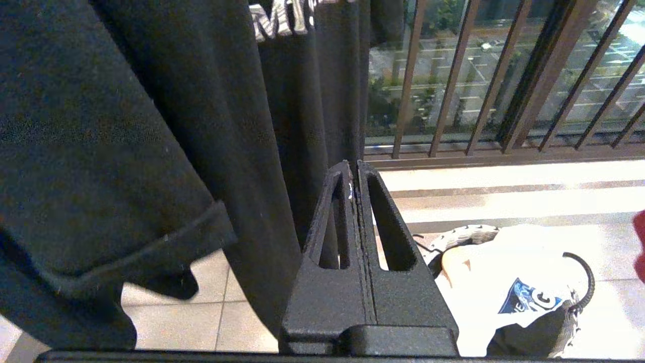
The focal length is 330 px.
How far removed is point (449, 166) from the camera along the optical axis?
4.221ft

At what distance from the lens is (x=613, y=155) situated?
1.295m

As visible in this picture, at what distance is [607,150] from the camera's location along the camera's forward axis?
1293mm

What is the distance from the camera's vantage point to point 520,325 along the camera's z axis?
2.329ft

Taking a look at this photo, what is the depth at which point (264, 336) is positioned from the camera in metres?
1.131

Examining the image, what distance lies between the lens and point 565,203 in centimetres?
143.7

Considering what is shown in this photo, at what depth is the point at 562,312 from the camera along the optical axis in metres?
0.729
